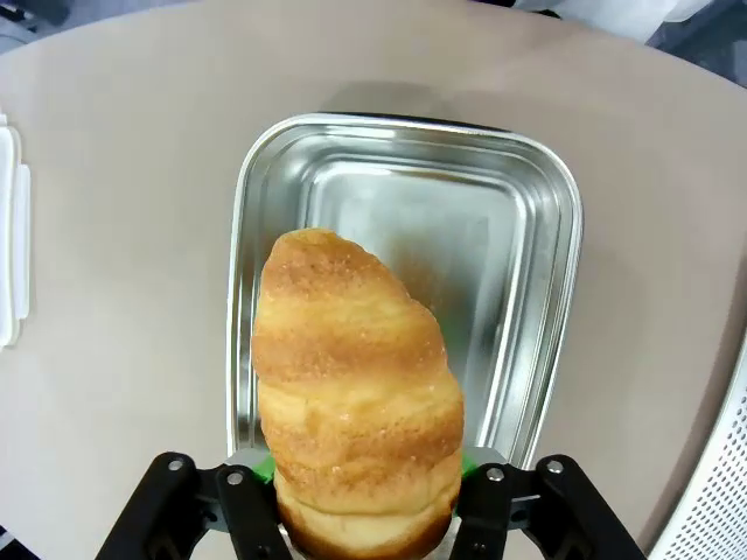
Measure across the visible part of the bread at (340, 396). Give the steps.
True size: about 4.6 cm
Edge pixels: (258, 407), (455, 381)
Apparent size = sqrt((455 - 258)^2 + (407 - 381)^2) = 199 px
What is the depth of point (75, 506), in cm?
30.3
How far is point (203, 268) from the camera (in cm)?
22.1
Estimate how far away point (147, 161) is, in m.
0.22
